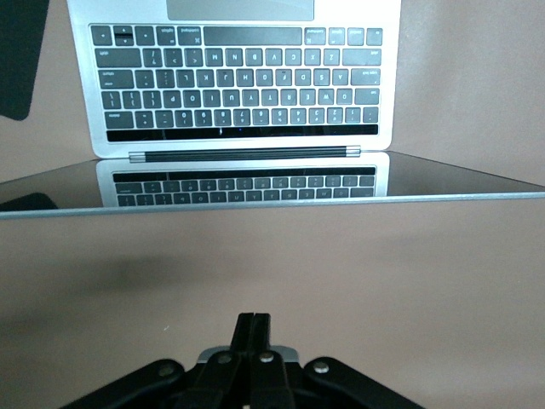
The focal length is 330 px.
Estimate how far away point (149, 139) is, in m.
0.322
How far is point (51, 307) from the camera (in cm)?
36.3
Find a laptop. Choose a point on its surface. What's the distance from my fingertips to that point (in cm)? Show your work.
Where the fingertips would meet: pixel (254, 333), depth ≈ 16.4 cm
Laptop: pixel (233, 101), depth ≈ 32.0 cm
Ahead = object depth − fingertip depth = 32.0 − 16.4 = 15.6 cm
Right of the fingertips ≈ -3.0 cm
Down from the fingertips ≈ -16.6 cm
Distance = √(ahead² + right² + down²) = √(15.6² + (-3.0)² + (-16.6)²) = 23.0 cm
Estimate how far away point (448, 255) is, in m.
0.398
